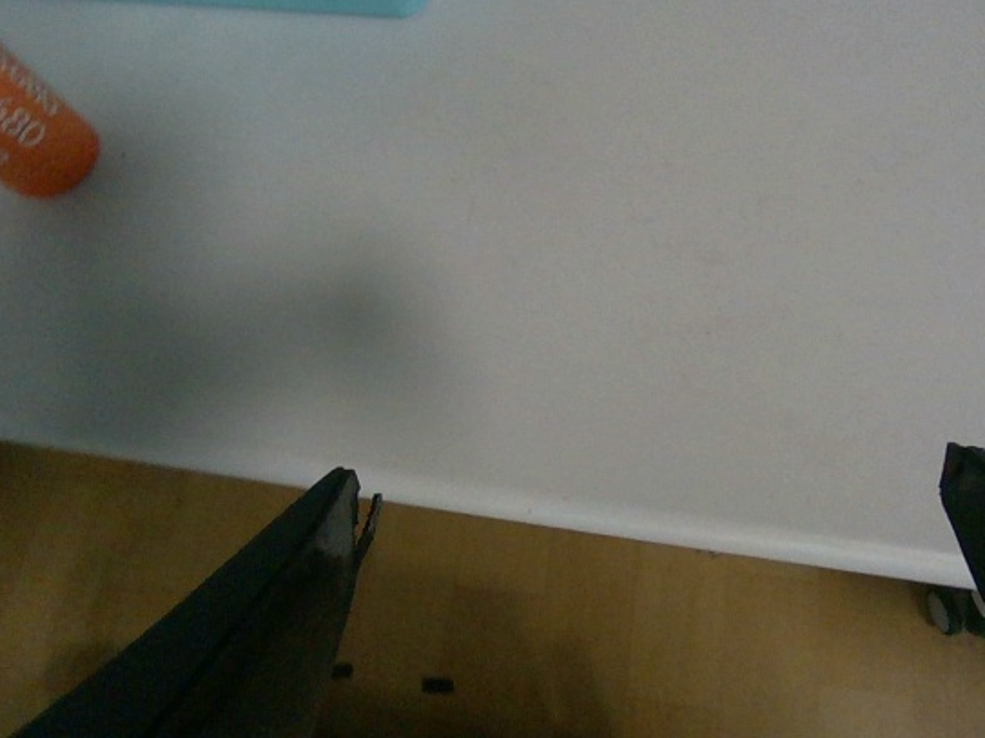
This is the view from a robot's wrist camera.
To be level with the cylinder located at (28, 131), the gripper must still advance 22 centimetres.
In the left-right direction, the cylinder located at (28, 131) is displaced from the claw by 23 centimetres to the left.
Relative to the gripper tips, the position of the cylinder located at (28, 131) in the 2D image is higher.
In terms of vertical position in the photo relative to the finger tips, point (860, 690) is further down.
